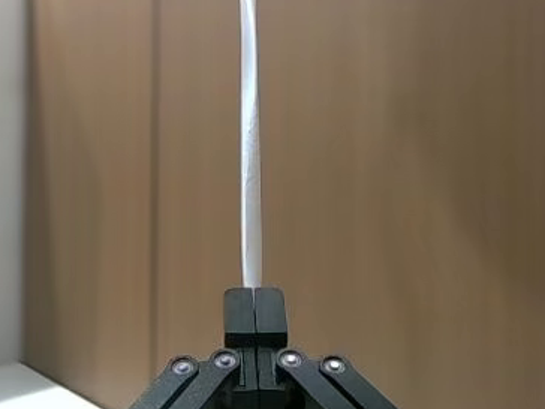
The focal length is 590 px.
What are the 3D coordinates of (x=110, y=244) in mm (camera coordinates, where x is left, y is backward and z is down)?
(188, -669, 47)

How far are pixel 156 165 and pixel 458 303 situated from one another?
33.1 cm

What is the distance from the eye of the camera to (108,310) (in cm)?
67.9

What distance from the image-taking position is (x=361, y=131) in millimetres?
439

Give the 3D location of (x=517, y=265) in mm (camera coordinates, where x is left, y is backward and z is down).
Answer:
(-148, -374, 37)

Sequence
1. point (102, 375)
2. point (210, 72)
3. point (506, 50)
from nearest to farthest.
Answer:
1. point (506, 50)
2. point (210, 72)
3. point (102, 375)

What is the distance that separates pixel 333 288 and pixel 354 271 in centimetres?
2.5

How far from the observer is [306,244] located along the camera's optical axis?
18.85 inches

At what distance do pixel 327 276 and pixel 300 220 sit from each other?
4.9 centimetres

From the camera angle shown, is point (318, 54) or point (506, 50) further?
point (318, 54)

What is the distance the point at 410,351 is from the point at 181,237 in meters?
0.252

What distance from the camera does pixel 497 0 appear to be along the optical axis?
363mm

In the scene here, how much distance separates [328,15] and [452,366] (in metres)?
0.266

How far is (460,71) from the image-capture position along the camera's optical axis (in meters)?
0.384

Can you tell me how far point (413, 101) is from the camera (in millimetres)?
408

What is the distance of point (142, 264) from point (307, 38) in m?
0.305

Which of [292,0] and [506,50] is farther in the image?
[292,0]

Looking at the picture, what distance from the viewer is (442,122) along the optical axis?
0.396 meters

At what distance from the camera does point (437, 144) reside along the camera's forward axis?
399 millimetres

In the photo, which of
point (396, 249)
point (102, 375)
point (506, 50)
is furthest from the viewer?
point (102, 375)

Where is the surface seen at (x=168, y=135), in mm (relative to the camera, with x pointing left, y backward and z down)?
(106, -588, -70)

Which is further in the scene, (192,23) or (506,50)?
(192,23)

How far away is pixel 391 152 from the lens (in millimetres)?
423
